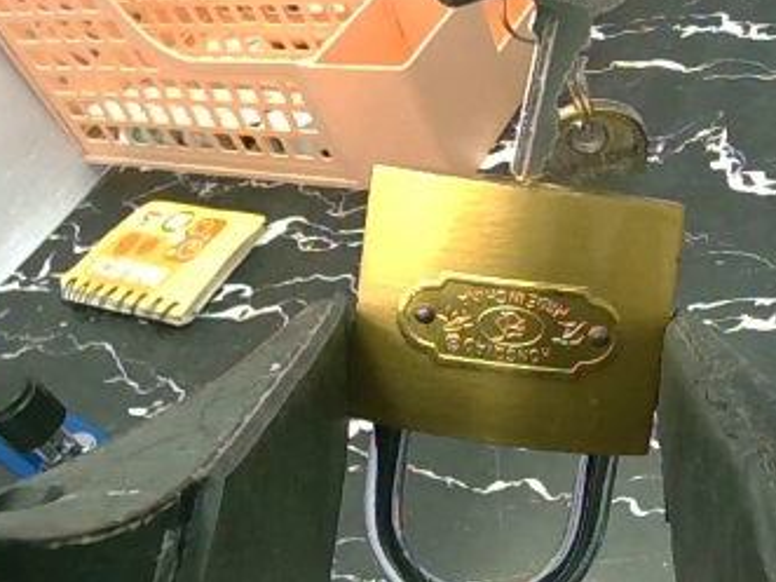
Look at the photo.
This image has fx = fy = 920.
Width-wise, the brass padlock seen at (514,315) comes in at 5 cm.
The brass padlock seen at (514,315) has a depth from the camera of 14 cm.
